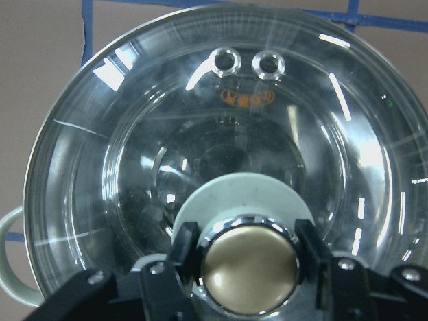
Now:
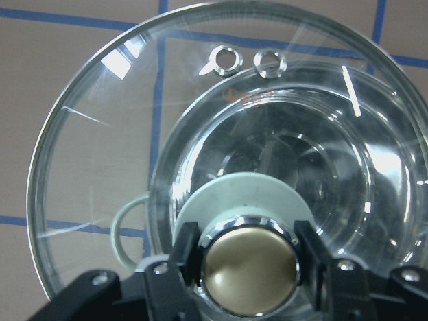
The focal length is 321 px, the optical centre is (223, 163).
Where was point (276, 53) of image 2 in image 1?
moved
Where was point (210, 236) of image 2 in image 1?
moved
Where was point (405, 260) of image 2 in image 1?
hidden
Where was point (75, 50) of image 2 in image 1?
out of view
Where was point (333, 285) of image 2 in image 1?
on the gripper
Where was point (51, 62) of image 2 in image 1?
out of view
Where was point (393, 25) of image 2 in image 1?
out of view
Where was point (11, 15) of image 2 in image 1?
out of view
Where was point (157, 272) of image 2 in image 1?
on the gripper
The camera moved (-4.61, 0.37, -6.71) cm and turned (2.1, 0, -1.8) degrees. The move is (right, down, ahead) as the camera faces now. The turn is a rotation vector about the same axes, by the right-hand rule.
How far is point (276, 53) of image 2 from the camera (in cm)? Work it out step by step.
Match in image 1: it moved, so can't triangulate
Depth ≈ 19.5 cm
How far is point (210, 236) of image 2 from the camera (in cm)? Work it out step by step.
Match in image 1: it moved, so can't triangulate
Depth ≈ 13.5 cm
